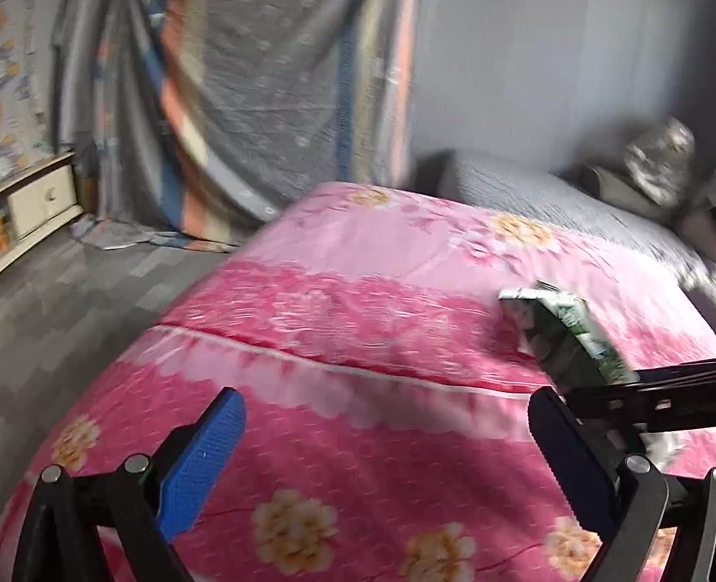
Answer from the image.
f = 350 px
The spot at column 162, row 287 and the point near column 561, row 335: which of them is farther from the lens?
the spot at column 162, row 287

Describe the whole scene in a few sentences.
A bed with a pink floral cover fills most of the view, with a green and white item resting on it at the right. Two black gripper fingers with blue pads reach in from the bottom. Behind the bed are a grey striped curtain, a grey wall and grey bedding, with a grey floor and a pale cabinet at the left.

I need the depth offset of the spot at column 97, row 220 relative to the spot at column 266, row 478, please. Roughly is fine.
147 cm

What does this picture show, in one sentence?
It shows a robot-style gripper over a bed with a pink floral cover in a room with a grey striped curtain.

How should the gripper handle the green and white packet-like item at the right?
Grip it gently, without crushing it.

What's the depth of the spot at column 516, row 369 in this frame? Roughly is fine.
27 cm

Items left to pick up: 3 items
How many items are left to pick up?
There are 3 items left to pick up.

